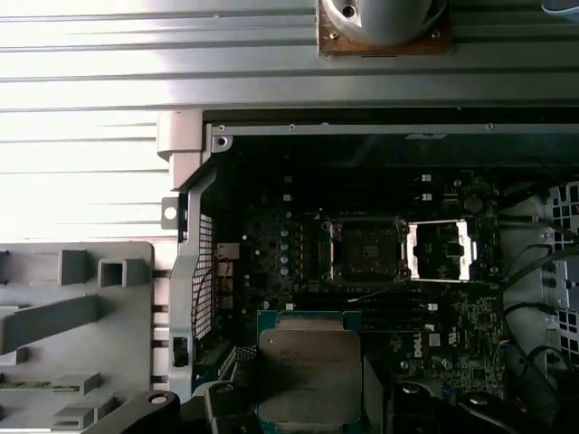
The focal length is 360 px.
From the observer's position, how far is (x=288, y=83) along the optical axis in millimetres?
432

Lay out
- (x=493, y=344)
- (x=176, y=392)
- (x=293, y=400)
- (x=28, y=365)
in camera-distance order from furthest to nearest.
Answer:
1. (x=28, y=365)
2. (x=493, y=344)
3. (x=176, y=392)
4. (x=293, y=400)

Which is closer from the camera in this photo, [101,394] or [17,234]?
[101,394]

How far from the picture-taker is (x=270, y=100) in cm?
43.1

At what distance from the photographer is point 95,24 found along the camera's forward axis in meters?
0.447

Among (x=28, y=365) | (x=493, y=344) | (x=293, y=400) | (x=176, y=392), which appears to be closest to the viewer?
(x=293, y=400)

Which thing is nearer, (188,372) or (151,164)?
(188,372)

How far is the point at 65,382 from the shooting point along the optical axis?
0.385 metres

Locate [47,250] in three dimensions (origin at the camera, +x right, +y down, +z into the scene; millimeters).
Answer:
(-281, 34, 416)

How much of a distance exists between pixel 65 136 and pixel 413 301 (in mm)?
451

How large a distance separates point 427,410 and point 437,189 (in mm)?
331

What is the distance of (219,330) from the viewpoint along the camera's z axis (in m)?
0.363

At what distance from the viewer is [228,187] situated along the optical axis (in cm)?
34.8

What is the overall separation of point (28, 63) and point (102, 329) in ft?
1.126

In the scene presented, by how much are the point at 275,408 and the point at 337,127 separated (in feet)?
0.593

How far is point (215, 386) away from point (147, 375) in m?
0.343

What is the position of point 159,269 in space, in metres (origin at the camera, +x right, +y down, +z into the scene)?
(-0.149, 0.057, 0.417)

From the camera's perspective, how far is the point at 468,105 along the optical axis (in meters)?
0.423

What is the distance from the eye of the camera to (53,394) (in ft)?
1.315

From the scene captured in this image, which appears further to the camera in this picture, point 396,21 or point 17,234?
point 17,234

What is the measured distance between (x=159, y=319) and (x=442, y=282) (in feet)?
1.046

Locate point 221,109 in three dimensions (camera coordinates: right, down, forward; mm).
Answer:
(-47, -78, 253)

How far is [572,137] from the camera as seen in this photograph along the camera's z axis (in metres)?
0.292
